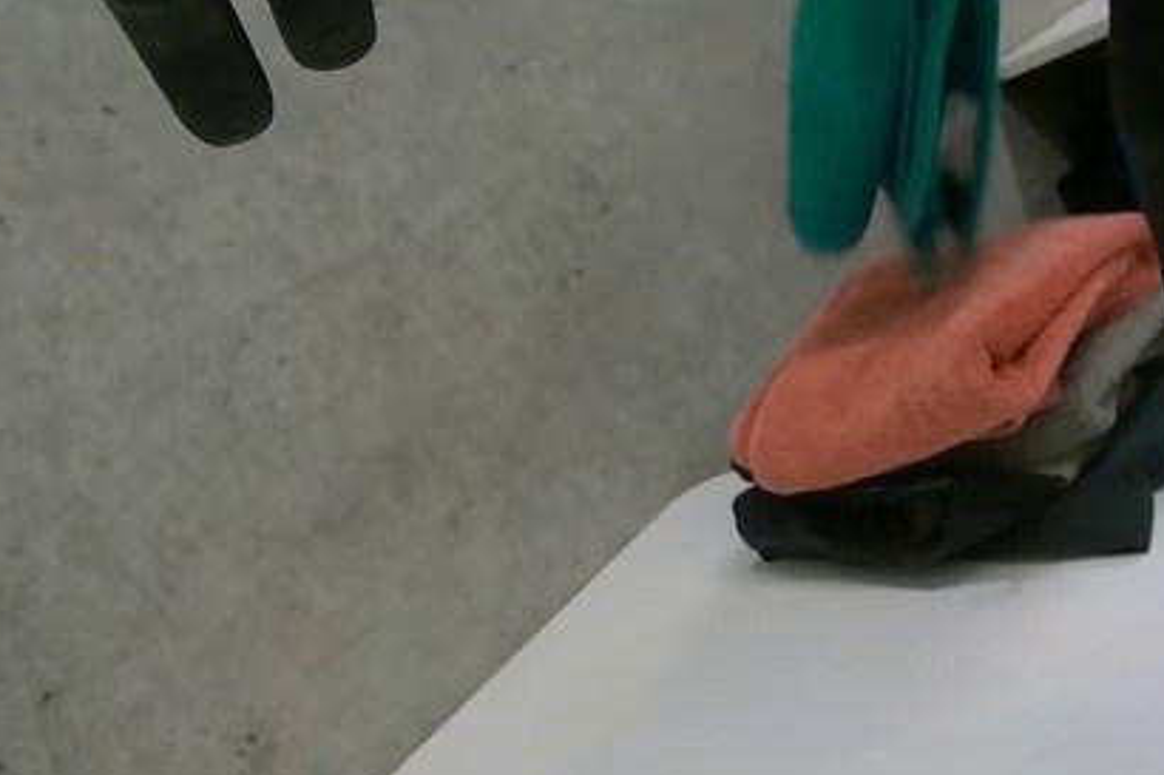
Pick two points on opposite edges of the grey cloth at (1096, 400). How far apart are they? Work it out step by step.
Physical size ≈ 3.8 cm
Edges: (1062, 367), (1115, 419)
Size in pixels = √((1115 − 1062)² + (419 − 367)²) = 74 px
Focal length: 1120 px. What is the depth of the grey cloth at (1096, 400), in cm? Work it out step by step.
Depth = focal length × physical size ÷ size in pixels = 1120 × 3.8 ÷ 74 = 57.5 cm
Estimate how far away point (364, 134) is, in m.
0.81
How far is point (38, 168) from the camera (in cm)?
63.6
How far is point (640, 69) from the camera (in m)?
1.06
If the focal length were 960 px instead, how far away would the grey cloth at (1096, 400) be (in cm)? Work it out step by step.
Depth = focal length × physical size ÷ size in pixels = 960 × 3.8 ÷ 74 = 49.3 cm
